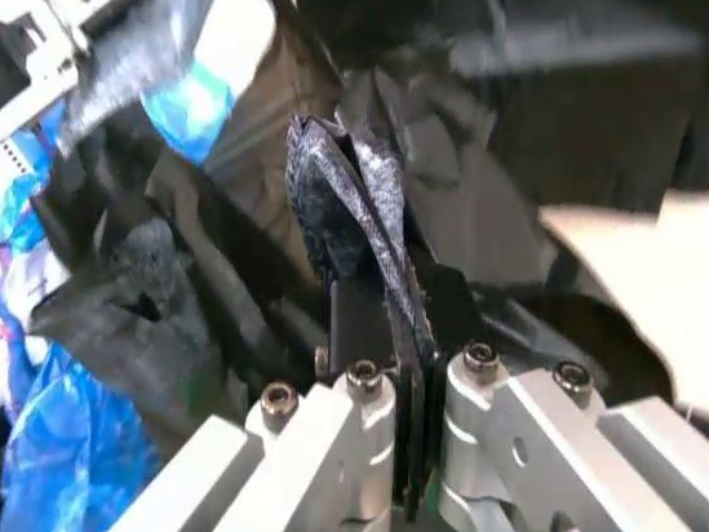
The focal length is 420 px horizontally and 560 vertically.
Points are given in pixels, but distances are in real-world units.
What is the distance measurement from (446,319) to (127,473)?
27.42 inches

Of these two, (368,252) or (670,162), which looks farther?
(670,162)

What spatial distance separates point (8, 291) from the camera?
0.828 metres

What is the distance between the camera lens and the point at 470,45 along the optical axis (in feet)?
1.171

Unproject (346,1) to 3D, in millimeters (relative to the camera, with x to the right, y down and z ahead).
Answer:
(-7, -174, 368)

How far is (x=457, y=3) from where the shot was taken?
342mm

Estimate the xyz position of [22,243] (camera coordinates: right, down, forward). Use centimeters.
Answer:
(-68.9, -3.5, 84.2)

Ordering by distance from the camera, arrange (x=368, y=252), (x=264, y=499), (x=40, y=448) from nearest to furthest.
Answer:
1. (x=264, y=499)
2. (x=368, y=252)
3. (x=40, y=448)

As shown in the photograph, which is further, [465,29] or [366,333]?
[465,29]

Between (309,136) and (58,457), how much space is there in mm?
666

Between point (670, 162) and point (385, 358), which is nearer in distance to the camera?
point (385, 358)

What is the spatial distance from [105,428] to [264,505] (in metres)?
0.693

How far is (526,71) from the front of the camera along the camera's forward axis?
35.5cm

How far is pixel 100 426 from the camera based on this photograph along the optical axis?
0.618 m

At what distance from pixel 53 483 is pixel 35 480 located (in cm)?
2.5

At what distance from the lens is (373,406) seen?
3.31 inches

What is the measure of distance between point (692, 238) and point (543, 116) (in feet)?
0.623

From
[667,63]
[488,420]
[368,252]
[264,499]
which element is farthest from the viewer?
[667,63]

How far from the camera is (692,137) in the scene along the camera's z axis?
34.6 centimetres

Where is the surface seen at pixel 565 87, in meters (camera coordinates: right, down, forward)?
(0.174, -0.111, 0.352)

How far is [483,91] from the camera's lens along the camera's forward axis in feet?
1.227

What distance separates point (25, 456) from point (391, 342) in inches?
27.76

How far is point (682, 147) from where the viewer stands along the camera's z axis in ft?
1.162
